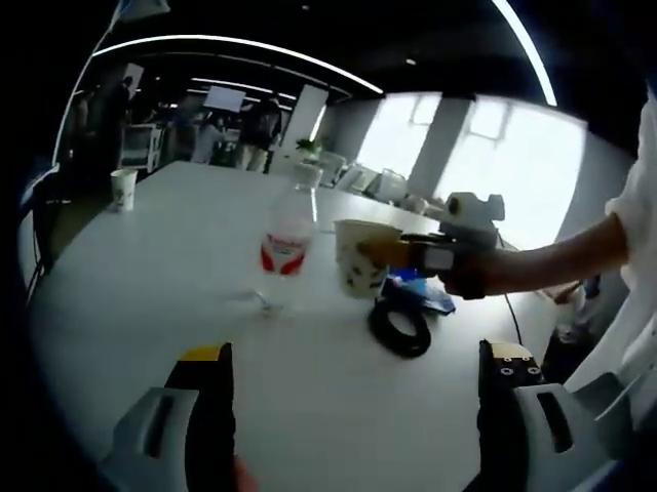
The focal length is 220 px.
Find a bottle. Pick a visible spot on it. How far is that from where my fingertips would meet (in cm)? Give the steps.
Where the fingertips would meet: at (345, 336), depth ≈ 12.4 cm
Bottle: at (291, 231), depth ≈ 20.3 cm
Forward = object depth - fingertip depth = 20.3 - 12.4 = 7.9 cm
Right of the fingertips ≈ -5.3 cm
Down from the fingertips ≈ -7.1 cm
Total distance = √(forward² + right² + down²) = √(7.9² + (-5.3)² + (-7.1)²) = 11.9 cm
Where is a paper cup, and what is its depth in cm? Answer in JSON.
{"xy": [361, 277], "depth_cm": 22.9}
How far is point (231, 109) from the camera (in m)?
2.268
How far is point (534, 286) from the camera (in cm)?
22.1
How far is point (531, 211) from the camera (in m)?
1.672
